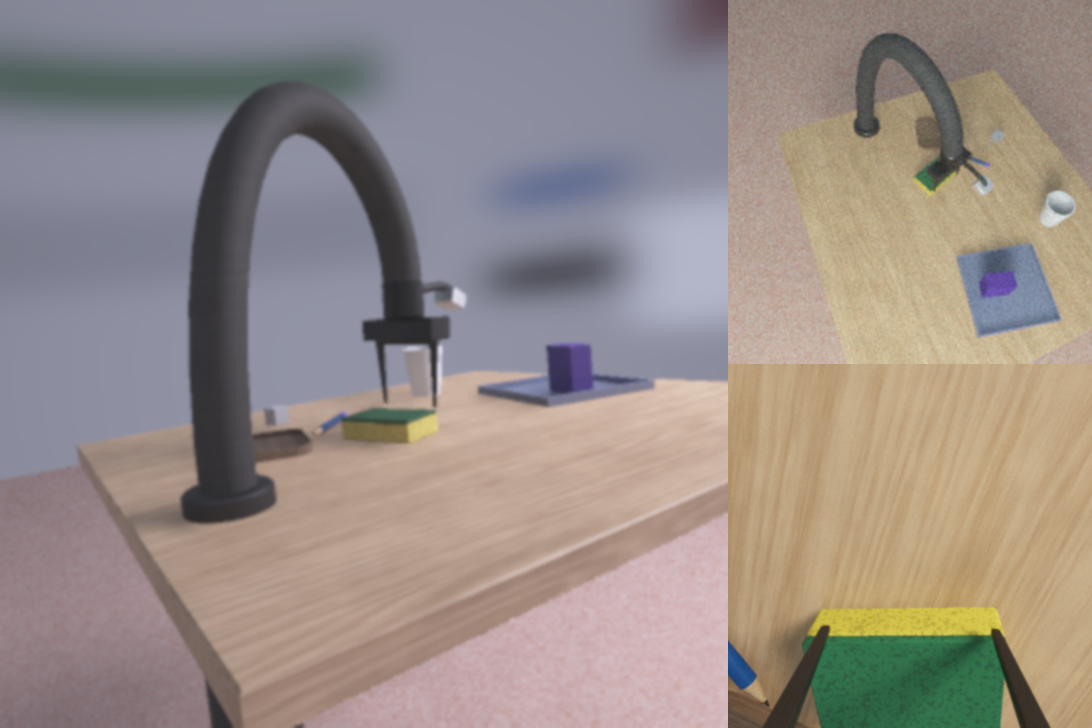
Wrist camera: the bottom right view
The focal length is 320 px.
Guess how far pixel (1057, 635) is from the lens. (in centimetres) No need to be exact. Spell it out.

twenty-one centimetres

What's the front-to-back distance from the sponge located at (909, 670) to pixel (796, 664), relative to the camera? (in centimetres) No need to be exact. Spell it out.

five centimetres

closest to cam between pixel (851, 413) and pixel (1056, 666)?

pixel (851, 413)

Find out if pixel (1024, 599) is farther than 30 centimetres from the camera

no

